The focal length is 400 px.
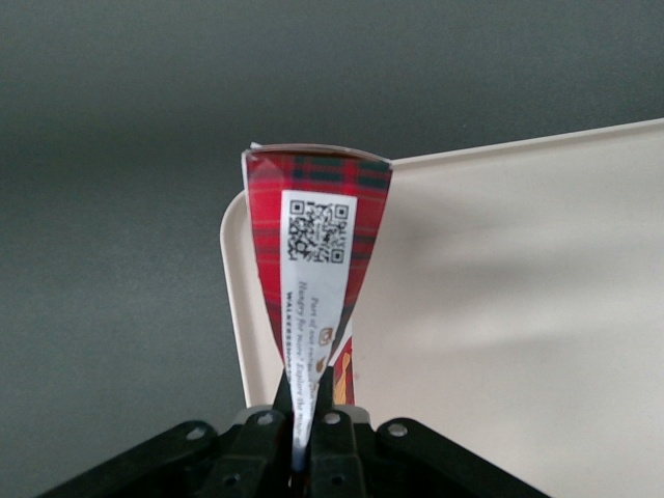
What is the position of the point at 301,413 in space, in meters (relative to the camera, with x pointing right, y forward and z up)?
(-0.009, 0.111, -0.044)

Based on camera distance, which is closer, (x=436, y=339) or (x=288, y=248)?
(x=288, y=248)

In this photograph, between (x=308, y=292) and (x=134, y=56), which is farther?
(x=134, y=56)

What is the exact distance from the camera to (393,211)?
0.251 meters

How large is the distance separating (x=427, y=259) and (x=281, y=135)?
120 millimetres

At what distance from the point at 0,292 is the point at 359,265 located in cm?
26.3

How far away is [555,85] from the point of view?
25.0 centimetres

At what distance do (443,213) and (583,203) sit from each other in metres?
0.088

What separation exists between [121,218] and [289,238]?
0.192 meters

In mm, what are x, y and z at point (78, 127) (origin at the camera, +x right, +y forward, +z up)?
(-163, 253, 81)

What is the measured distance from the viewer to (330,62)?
25.1 centimetres

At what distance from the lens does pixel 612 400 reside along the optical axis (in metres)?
0.250

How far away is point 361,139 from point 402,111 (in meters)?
0.031

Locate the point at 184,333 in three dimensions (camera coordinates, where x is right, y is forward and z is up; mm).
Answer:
(-95, 254, -50)

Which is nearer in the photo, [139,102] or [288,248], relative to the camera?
[288,248]

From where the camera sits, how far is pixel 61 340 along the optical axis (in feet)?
0.836

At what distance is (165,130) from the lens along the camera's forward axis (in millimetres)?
253

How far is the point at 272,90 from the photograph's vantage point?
0.826 feet

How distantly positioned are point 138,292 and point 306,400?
18.5 cm

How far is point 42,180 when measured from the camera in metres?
0.254

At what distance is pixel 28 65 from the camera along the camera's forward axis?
253mm
